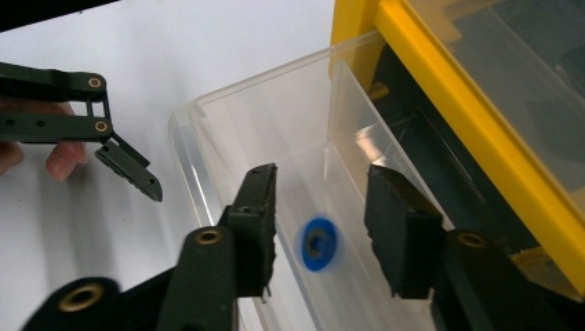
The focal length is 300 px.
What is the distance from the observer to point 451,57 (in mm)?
106

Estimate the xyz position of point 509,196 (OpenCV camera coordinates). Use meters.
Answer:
(0.070, 0.010, 0.095)

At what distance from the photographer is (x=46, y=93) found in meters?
0.147

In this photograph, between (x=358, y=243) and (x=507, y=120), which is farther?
(x=358, y=243)

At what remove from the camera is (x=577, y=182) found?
83 mm

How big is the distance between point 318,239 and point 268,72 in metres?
0.090

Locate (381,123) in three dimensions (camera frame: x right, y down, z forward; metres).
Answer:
(0.037, -0.018, 0.123)

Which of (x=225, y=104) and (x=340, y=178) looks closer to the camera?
(x=225, y=104)

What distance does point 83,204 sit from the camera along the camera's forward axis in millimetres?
213

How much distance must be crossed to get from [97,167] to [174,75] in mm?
98

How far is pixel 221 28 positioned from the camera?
0.909 feet

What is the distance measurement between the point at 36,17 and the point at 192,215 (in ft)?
0.937

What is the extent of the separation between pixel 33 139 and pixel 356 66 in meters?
0.159

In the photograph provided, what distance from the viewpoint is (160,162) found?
0.225 meters

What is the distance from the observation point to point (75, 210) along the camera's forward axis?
21.2 cm

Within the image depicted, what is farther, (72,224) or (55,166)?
(72,224)

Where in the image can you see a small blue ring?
[319,243]

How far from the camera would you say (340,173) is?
21.6 cm
